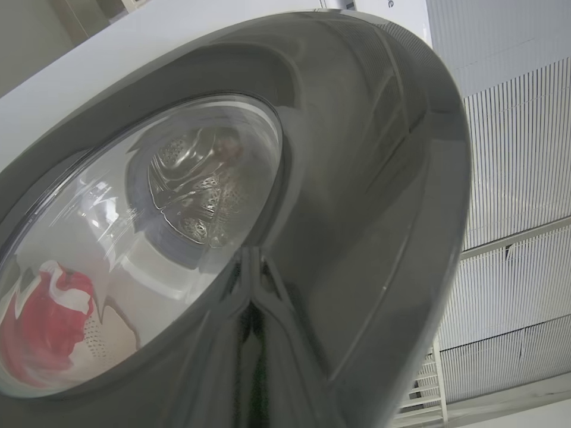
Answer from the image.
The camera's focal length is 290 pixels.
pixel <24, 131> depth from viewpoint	0.370 metres
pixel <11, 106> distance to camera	0.353 metres
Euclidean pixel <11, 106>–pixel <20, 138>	0.044 metres
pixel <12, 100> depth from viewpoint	0.351 metres
